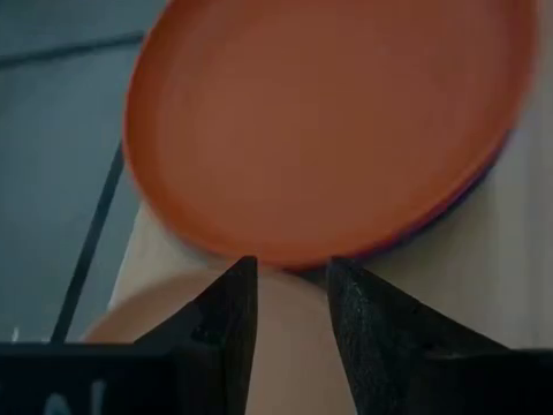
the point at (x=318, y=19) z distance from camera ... 8.7 in.
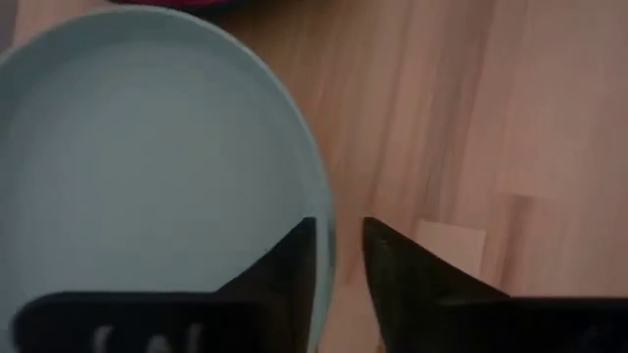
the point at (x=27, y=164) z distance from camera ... 5.4 in.
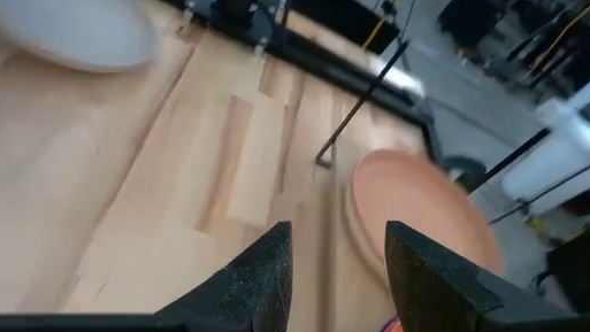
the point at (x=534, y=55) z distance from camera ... 154.7 in.
